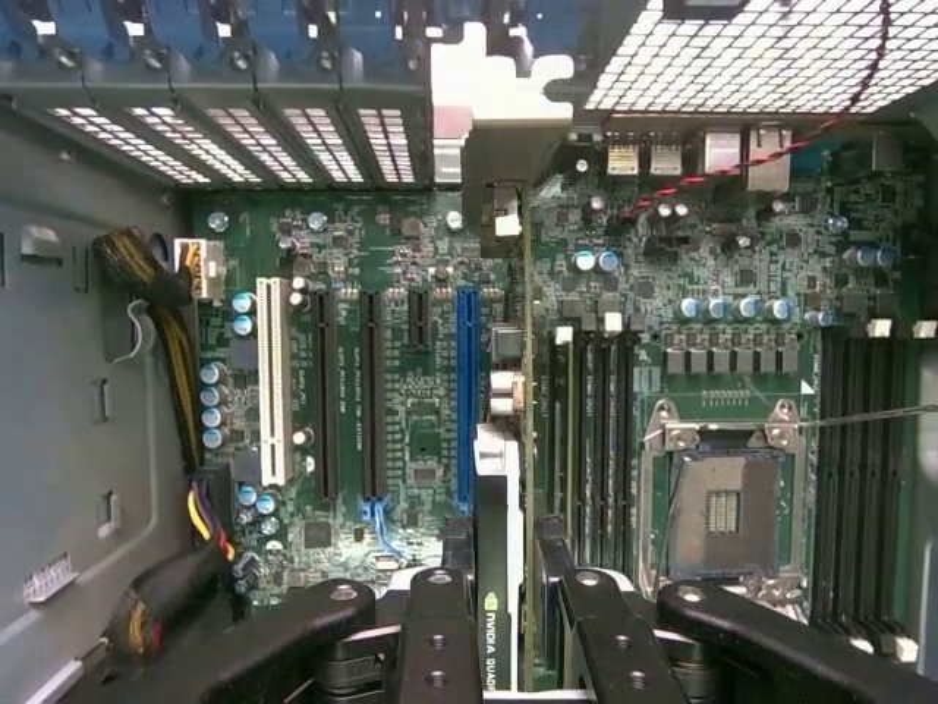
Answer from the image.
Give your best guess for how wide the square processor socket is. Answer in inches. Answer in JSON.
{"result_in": 1.9}

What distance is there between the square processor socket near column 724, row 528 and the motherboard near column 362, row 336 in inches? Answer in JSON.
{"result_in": 7.2}

